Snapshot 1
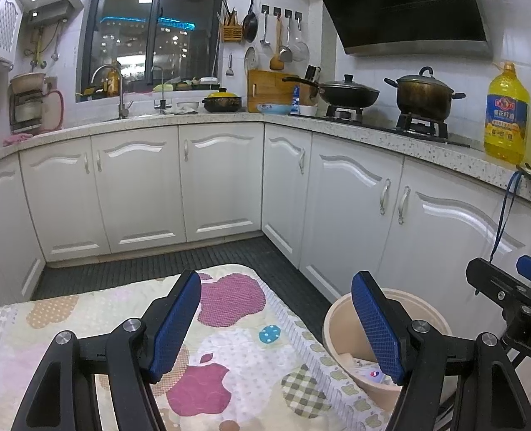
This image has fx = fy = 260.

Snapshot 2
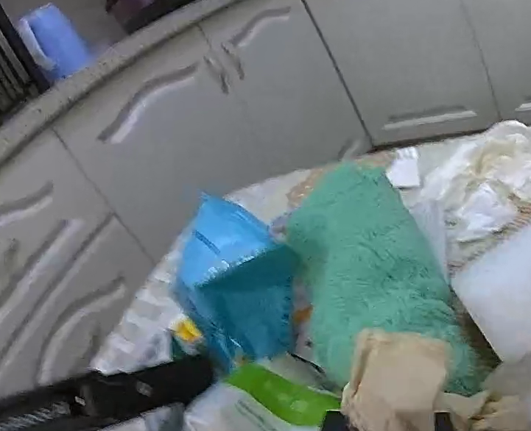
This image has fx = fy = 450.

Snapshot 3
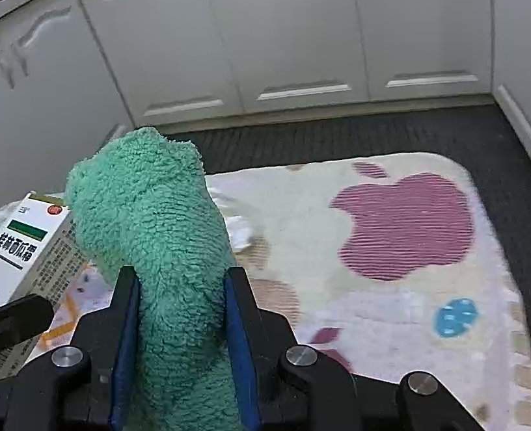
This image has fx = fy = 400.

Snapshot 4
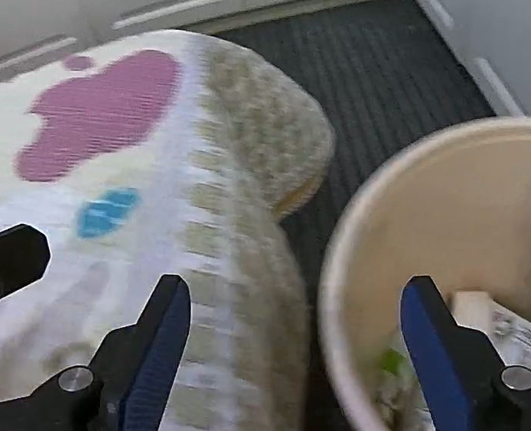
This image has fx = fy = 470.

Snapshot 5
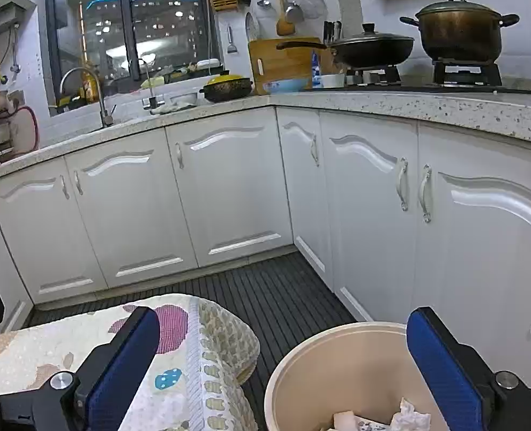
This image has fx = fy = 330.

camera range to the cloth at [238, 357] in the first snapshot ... 29.7 cm
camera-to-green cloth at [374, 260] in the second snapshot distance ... 17.8 cm
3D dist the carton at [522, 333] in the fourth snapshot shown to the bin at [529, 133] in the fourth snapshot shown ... 21.8 cm
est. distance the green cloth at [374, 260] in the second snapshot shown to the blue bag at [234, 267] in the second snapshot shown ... 6.0 cm
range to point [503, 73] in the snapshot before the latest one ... 75.0 cm
